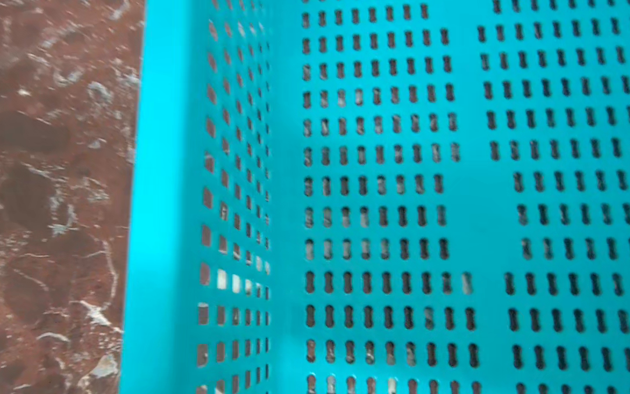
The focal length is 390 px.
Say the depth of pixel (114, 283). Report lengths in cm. Approximately 18.7 cm
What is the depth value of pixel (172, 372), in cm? Approximately 8.2 cm
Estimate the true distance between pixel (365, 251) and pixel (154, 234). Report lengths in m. Approximately 0.127 m
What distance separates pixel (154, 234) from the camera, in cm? Approximately 9.0 cm
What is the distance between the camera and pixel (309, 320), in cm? Approximately 18.9 cm
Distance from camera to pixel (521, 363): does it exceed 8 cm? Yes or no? Yes
